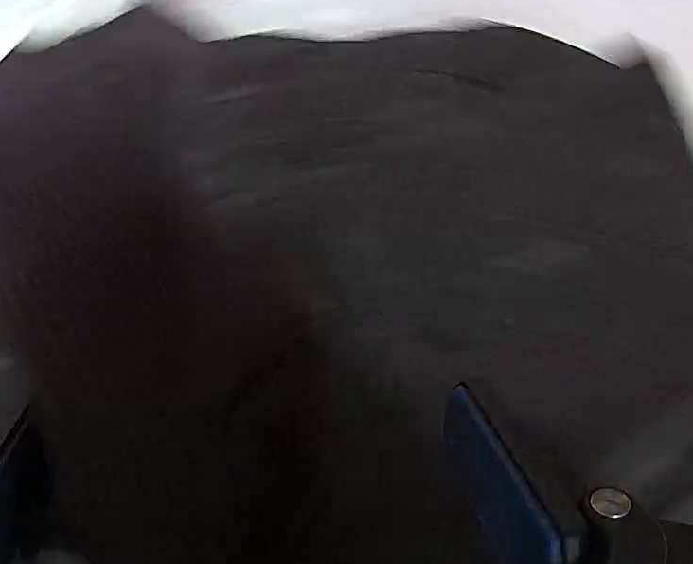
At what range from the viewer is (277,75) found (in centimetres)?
24.8

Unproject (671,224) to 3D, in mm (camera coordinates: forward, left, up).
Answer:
(165, -104, 15)

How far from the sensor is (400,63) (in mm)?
236

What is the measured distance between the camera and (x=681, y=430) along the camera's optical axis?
0.421 feet

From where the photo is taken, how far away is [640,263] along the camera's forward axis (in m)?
0.16

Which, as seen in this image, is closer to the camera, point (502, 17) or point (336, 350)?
point (336, 350)

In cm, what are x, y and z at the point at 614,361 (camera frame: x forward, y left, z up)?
(14.3, -7.1, -2.2)

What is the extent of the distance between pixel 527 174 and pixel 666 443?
0.10 meters

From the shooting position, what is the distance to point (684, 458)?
12.5 centimetres

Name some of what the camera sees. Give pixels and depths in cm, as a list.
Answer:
- jacket (336,218): 17.9 cm

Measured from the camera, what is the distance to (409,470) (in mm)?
137

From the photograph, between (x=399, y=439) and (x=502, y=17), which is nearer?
(x=399, y=439)

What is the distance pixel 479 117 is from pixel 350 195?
0.197 ft

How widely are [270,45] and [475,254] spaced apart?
0.553 ft

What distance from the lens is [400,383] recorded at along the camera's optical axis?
5.87 inches

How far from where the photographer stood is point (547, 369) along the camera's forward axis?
0.14 metres

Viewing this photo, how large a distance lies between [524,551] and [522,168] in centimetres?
13.4

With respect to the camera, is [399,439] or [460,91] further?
[460,91]
